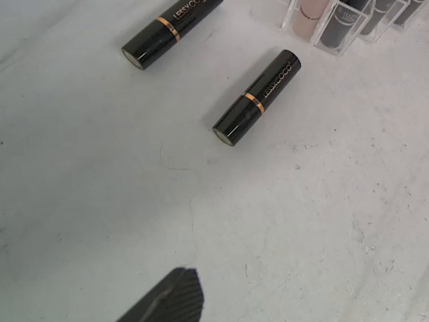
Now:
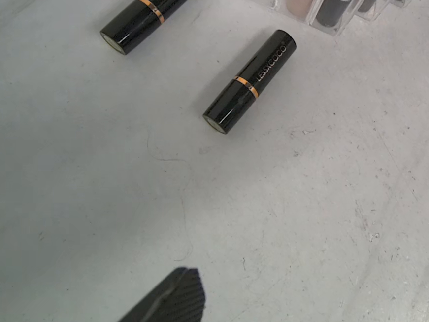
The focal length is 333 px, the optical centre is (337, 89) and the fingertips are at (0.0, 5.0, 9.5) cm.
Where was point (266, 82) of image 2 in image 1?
[272, 99]
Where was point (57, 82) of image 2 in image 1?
[80, 94]
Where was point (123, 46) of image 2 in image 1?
[141, 62]
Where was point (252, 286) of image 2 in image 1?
[253, 292]
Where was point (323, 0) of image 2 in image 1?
[327, 23]
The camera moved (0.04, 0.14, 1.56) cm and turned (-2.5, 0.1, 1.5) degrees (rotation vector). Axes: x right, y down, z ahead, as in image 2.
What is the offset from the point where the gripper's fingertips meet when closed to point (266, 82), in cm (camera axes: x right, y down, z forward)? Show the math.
Same point in image 1: (272, 99)
Lens distortion: small
Corrected for the turn = (272, 99) rotated by (2.5, -0.1, -1.5) degrees = (272, 86)
Parallax in x = 272 - 266 = 6 px, too small to triangulate
Depth ≈ 23.0 cm
Right of the camera = (x - centre x) * depth / focal length = (266 - 337) * 23.0 / 333 = -4.9 cm
Down from the camera = (y - centre y) * depth / focal length = (82 - 89) * 23.0 / 333 = -0.5 cm
Offset = (right, down, depth) - fingertips = (-4.9, -0.5, 23.0) - (0.0, 5.0, 9.5) = (-4.9, -5.5, 13.5) cm
Would closing now pinch that exact spot? no
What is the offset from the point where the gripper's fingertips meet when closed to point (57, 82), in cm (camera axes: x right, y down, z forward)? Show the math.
Same point in image 1: (80, 94)
Lens distortion: small
Corrected for the turn = (80, 94) rotated by (2.5, -0.1, -1.5) degrees = (79, 86)
Parallax in x = 79 - 57 = 22 px
Pixels from centre = 79 - 337 = -258 px
Depth = (focal length * move right - pixels from centre * move ahead) / parallax = (333 * 0.04 - (-258) * 1.56) / 22 = (13.32 - (-402.48)) / 22 = 415.8 / 22 = 18.9 cm
Right of the camera = (x - centre x) * depth / focal length = (57 - 337) * 18.9 / 333 = -15.9 cm
Down from the camera = (y - centre y) * depth / focal length = (82 - 89) * 18.9 / 333 = -0.4 cm
Offset = (right, down, depth) - fingertips = (-15.9, -0.4, 18.9) - (0.0, 5.0, 9.5) = (-15.9, -5.4, 9.4) cm
Would closing now pinch that exact spot? no
